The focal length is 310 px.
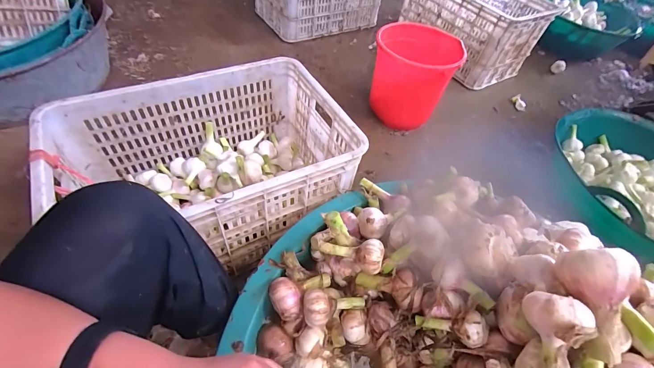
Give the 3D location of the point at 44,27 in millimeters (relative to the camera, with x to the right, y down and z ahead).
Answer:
(-795, -442, 873)

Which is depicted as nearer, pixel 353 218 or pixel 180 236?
pixel 180 236

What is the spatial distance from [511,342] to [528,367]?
65mm

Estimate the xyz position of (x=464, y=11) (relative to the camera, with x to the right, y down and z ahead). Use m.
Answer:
(0.539, -0.677, 1.217)

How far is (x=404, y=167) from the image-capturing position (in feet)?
3.425

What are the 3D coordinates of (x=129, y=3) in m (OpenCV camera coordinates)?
(-0.970, -0.887, 1.523)

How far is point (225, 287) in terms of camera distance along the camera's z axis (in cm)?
46.9

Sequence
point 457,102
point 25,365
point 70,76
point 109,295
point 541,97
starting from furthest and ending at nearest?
point 541,97
point 457,102
point 70,76
point 109,295
point 25,365

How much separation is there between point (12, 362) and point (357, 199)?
493 millimetres

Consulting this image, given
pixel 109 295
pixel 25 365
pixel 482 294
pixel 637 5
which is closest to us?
pixel 25 365

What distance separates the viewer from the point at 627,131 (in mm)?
1018

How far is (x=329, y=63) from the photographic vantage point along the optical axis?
147.4 cm

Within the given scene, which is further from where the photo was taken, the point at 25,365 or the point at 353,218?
the point at 353,218

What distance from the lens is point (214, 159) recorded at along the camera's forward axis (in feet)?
2.620

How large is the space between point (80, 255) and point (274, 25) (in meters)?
1.377

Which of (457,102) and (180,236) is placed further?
(457,102)

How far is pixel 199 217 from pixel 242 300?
0.144 m

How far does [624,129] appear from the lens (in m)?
1.017

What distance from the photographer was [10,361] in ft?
0.825

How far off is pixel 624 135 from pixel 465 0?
72.3 cm

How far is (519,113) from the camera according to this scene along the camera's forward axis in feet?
4.123

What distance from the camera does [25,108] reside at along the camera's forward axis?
0.876 m

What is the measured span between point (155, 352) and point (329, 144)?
0.539m
